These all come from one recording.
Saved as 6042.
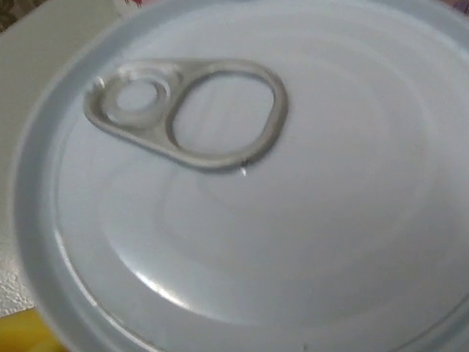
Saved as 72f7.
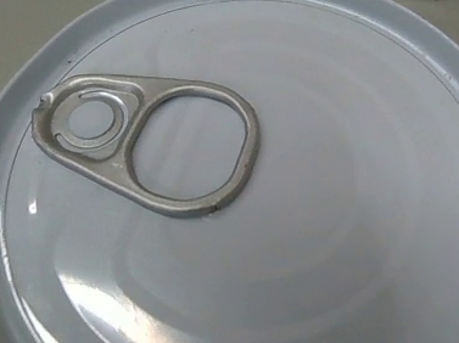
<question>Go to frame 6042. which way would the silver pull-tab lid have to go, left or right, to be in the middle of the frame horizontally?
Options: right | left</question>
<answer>right</answer>
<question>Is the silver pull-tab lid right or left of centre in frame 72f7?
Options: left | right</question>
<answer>left</answer>
